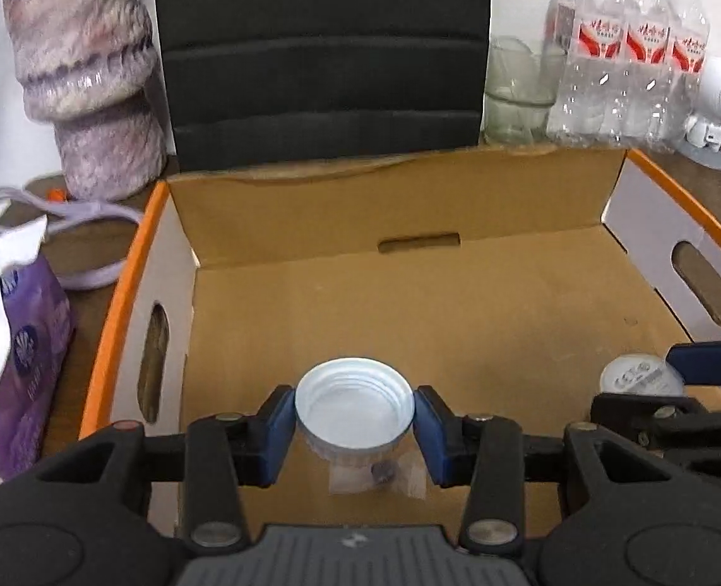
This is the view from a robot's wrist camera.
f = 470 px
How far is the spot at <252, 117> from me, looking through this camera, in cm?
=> 34.9
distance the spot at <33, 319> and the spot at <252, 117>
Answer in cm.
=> 22.7
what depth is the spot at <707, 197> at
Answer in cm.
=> 39.0
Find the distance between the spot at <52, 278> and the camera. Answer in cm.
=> 24.0
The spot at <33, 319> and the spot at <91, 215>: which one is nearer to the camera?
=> spot at <33, 319>
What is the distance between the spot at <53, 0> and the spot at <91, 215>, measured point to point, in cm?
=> 18.8
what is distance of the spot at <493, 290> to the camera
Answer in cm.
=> 29.0
